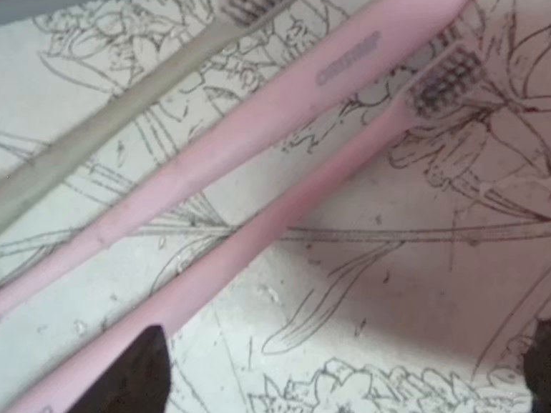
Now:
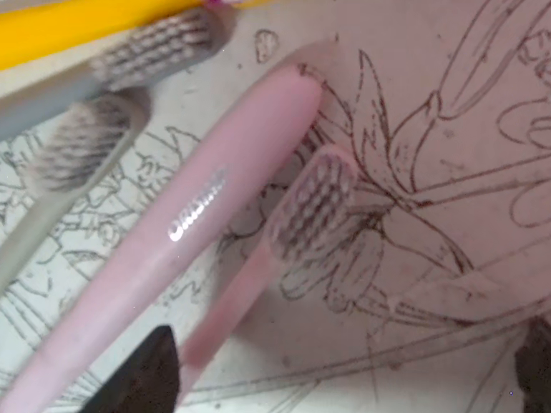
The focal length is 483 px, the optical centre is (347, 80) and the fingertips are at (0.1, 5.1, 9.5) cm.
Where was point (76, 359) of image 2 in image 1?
[204, 174]
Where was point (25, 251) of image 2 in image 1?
[174, 78]
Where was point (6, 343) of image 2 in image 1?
[134, 155]
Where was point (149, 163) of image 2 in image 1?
[299, 26]
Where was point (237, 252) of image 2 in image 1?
[358, 117]
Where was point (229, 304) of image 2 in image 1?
[346, 157]
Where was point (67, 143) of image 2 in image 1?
out of view
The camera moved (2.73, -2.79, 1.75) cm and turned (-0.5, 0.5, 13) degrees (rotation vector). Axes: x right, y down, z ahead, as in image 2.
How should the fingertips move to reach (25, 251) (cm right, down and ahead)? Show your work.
Same point in image 1: (174, 78)
Lens distortion: small
Without the rotation = (174, 78) rotated by (0.5, -0.5, -13) degrees = (173, 113)
Shift in x = 173 - 25 = 148 px
Pixels from centre = 173 - 347 = -174 px
Depth = (focal length · move right - pixels from centre · move ahead) / shift = (483 · 2.73 - (-174) · 1.75) / 148 = (1318.59 - (-304.5)) / 148 = 1623.09 / 148 = 11.0 cm
Right of the camera ≈ -7.4 cm
Down from the camera ≈ 3.6 cm
Offset = (right, down, depth) - fingertips = (-7.4, 3.6, 11.0) - (0.1, 5.1, 9.5) = (-7.5, -1.5, 1.5) cm
Between the fingers? no
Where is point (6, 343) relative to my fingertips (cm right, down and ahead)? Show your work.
Same point in image 1: (134, 155)
Lens distortion: small, but non-square pixels can throw off triangulation
Estimated depth ≈ 11.5 cm
Right of the camera ≈ -8.1 cm
Down from the camera ≈ 5.9 cm
Offset = (right, down, depth) - fingertips = (-8.1, 5.9, 11.5) - (0.1, 5.1, 9.5) = (-8.2, 0.8, 2.0) cm
Between the fingers? no
